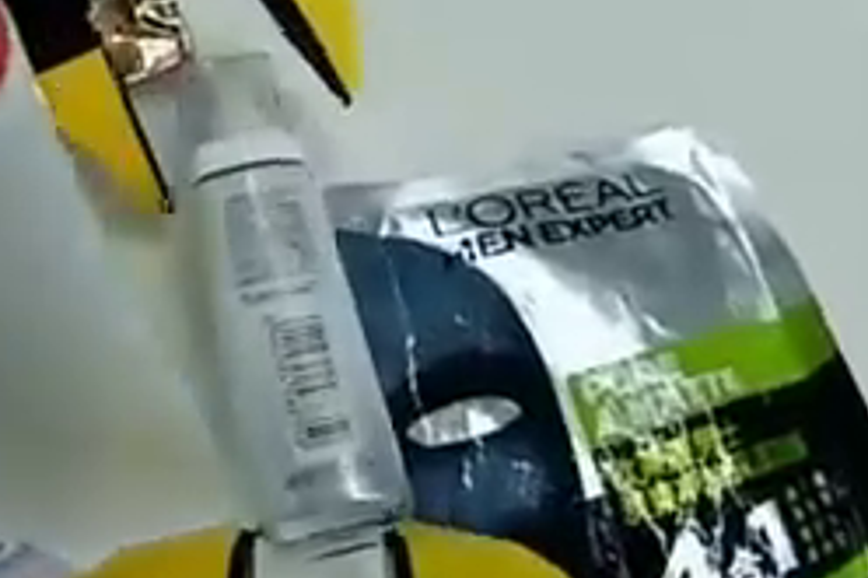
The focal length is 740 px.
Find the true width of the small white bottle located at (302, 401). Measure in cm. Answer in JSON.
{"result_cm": 2.9}
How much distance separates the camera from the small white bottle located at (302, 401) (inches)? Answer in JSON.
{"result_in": 5.2}
